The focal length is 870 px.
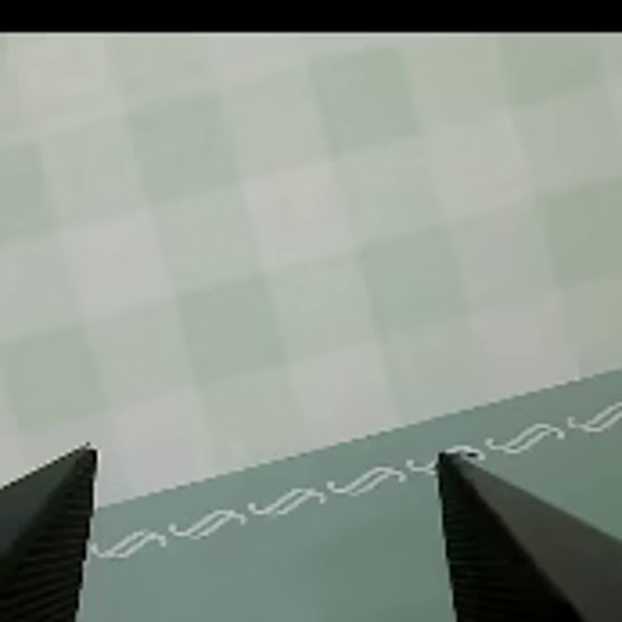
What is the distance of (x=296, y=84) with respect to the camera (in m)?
0.354

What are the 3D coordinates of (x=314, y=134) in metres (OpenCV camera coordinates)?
(0.001, -0.072, 0.355)

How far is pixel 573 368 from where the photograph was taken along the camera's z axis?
36.3 cm

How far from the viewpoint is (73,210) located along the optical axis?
351 mm

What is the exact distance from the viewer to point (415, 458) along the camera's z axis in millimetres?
360

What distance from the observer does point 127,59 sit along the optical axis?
0.351 metres

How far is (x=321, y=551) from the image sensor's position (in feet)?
1.178

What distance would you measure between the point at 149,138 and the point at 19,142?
0.173 ft

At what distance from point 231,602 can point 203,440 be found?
0.229 feet

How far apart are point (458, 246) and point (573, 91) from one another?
0.078 m

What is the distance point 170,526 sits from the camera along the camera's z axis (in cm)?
35.6

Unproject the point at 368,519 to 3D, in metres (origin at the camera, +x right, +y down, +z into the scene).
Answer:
(0.024, 0.087, 0.360)

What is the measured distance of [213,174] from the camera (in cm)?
35.3

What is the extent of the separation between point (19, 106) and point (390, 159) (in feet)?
0.498

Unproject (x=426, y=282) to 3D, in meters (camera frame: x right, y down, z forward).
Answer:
(0.047, -0.012, 0.358)

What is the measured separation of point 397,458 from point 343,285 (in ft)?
0.247

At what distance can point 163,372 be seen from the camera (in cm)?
35.4

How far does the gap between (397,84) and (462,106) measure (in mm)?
28
